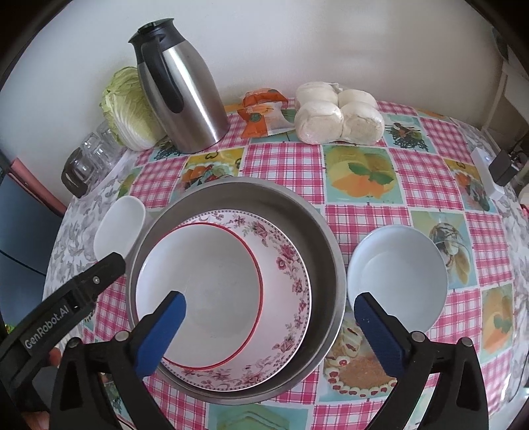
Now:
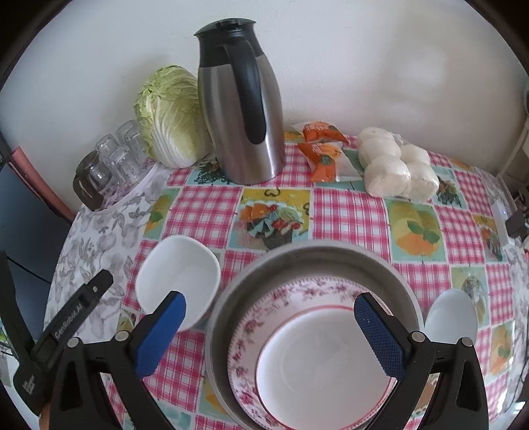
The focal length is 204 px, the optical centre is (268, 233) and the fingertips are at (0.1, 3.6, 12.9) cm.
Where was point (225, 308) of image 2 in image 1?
[142, 248]
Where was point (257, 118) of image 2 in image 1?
[172, 93]
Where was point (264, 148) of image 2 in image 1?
[200, 119]
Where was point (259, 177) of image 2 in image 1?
[203, 145]
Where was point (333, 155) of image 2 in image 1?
[264, 112]
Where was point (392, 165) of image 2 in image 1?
[317, 107]
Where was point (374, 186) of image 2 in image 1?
[303, 131]
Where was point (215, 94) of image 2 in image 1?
[151, 82]
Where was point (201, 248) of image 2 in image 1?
[139, 204]
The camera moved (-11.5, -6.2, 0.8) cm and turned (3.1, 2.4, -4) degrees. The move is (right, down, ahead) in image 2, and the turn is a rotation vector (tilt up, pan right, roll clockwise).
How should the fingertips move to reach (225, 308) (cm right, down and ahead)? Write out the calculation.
Match in image 1: (142, 248)
Lens distortion: too large to triangulate
Depth by eye ≈ 19.8 cm
Right of the camera ≈ -4.4 cm
Down from the camera ≈ 7.9 cm
Offset = (right, down, depth) − fingertips = (-4.4, 7.9, 19.8) − (0.1, 3.6, 12.9) = (-4.5, 4.3, 6.9) cm
If I closed now, would that point be between the fingertips? no
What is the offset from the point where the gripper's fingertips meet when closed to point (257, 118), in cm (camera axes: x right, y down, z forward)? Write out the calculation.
Match in image 1: (172, 93)
Lens distortion: too large to triangulate
Depth by eye ≈ 19.9 cm
Right of the camera ≈ -1.2 cm
Down from the camera ≈ -12.7 cm
Offset = (right, down, depth) − fingertips = (-1.2, -12.7, 19.9) − (0.1, 3.6, 12.9) = (-1.3, -16.3, 7.0) cm
If I closed now, would that point be between the fingertips? no
